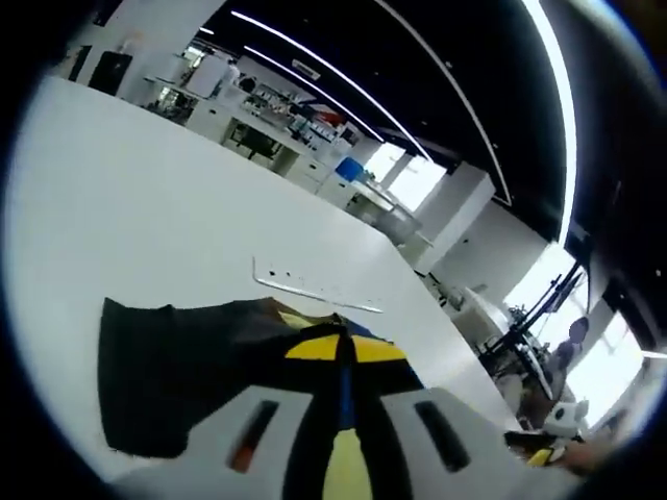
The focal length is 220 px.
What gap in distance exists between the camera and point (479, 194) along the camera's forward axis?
12.707 ft

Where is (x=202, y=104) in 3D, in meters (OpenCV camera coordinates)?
(-1.277, -1.269, 1.384)

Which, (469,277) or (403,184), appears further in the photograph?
(403,184)

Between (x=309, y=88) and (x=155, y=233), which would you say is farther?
(x=309, y=88)

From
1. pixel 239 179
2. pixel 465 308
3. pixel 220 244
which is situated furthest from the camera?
pixel 465 308

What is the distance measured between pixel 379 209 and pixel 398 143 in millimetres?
4100

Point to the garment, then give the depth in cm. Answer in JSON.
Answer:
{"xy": [198, 359], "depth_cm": 15.3}

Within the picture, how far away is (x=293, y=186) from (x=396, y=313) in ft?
1.984

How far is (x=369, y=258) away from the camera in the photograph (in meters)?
0.722

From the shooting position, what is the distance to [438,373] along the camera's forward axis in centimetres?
39.8

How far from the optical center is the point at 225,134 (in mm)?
1857

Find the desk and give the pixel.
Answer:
[125, 209]

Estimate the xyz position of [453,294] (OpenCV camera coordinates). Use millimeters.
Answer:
(1568, 707, 2788)

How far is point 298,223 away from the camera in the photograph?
0.577m

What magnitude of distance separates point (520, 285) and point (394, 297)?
4702 millimetres

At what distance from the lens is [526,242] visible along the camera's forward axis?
3669 millimetres

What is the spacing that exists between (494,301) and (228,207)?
5.054m

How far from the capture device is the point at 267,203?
551mm

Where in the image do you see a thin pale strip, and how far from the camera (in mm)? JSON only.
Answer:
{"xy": [299, 291], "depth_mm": 354}

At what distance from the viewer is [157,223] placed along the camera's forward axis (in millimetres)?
236
